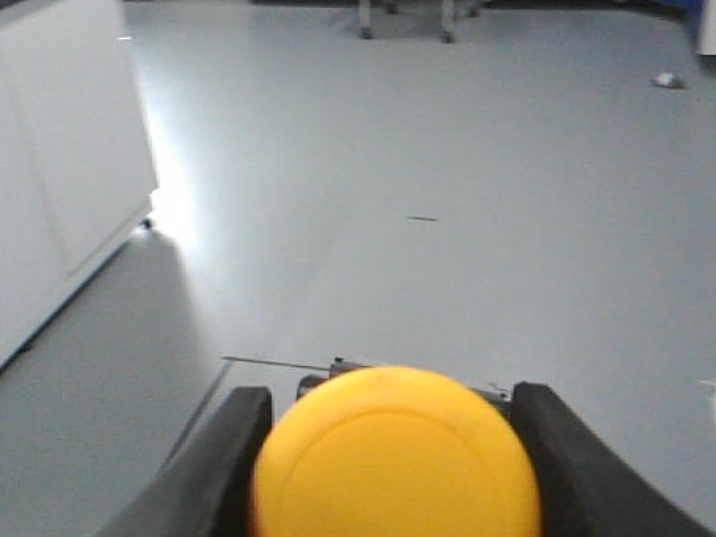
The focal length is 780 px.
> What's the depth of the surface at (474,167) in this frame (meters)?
2.659 meters
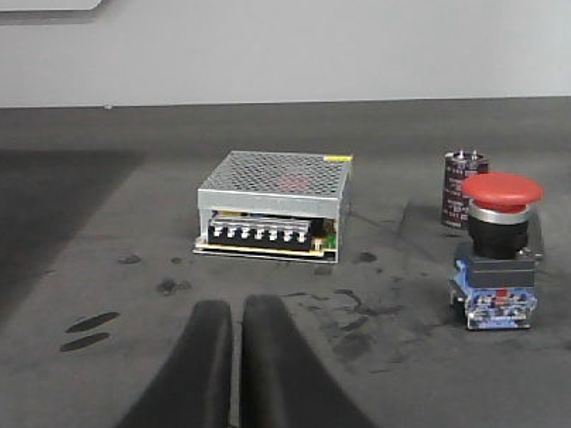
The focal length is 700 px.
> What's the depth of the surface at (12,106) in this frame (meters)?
0.945 meters
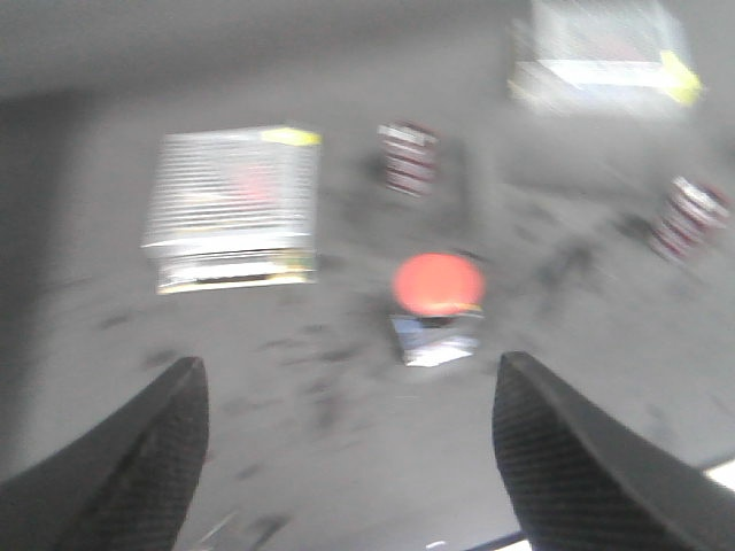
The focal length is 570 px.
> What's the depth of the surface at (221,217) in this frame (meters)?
0.401 meters
